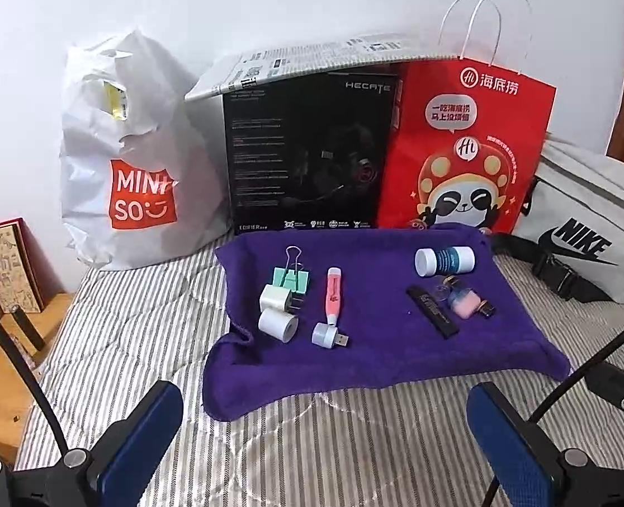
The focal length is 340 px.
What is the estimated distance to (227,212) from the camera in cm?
48.5

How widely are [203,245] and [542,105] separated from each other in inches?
20.60

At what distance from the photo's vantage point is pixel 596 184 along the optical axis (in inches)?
14.57

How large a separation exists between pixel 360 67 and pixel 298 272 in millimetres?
257

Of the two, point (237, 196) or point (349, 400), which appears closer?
point (349, 400)

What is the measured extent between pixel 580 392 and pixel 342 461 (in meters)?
0.291

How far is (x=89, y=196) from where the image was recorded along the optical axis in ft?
1.184

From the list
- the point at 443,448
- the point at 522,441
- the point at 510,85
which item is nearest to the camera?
the point at 522,441

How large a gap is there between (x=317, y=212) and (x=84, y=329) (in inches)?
13.87

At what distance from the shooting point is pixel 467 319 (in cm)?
37.1

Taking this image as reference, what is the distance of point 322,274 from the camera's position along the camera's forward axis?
1.401ft

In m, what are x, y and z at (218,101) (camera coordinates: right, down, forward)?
(-0.133, -0.219, 0.444)

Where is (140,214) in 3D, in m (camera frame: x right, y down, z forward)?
(-0.201, -0.049, 0.364)

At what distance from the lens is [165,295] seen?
15.81 inches

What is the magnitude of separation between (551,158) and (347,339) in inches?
15.88

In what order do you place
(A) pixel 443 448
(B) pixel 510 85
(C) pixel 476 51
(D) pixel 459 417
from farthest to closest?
(C) pixel 476 51 → (B) pixel 510 85 → (D) pixel 459 417 → (A) pixel 443 448

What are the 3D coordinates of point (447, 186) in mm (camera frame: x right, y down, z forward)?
(185, -95, 439)

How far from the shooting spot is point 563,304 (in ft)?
1.317

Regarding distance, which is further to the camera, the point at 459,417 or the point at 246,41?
the point at 246,41

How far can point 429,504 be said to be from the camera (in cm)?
21.4

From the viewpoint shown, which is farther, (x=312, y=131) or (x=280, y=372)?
(x=312, y=131)

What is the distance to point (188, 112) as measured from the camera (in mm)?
403

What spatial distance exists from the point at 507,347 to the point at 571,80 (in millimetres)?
480
